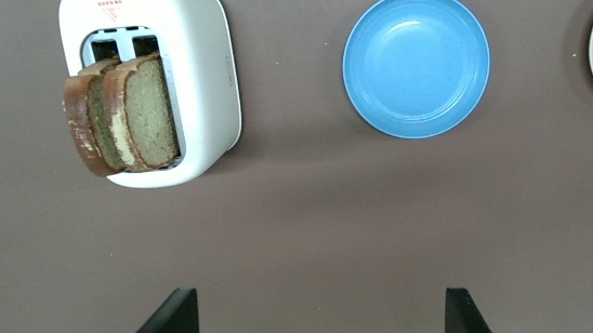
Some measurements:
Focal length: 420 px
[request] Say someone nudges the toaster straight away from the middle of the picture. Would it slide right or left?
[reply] left
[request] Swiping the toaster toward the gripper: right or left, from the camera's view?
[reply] right
